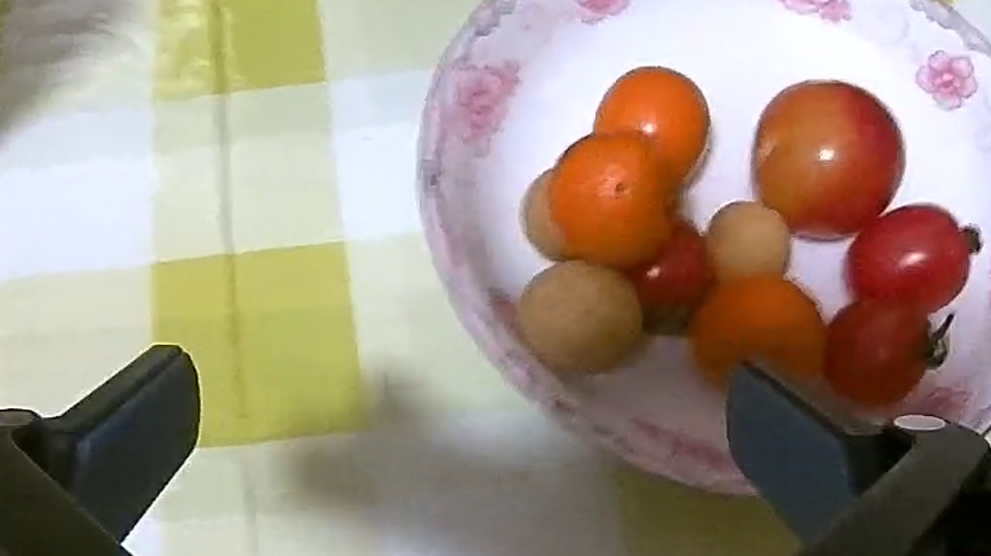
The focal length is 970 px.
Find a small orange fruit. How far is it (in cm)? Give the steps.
Location: (611, 213)
Endpoints: (594, 135), (622, 267)
Apparent size = √((622 - 594)² + (267 - 135)²) = 135 px
Physical size ≈ 3.1 cm
Depth = focal length · physical size / apparent size = 970 · 3.1 / 135 = 22.3 cm
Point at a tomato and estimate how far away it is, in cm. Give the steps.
Location: (828, 149)
Endpoints: (828, 82), (828, 237)
Apparent size = 237 - 82 = 155 px
Physical size ≈ 4.1 cm
Depth = focal length · physical size / apparent size = 970 · 4.1 / 155 = 25.7 cm
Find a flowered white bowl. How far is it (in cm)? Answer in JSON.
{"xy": [747, 9], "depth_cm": 30.1}
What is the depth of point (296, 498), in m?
0.225
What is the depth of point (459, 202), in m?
0.247
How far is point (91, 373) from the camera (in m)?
0.241
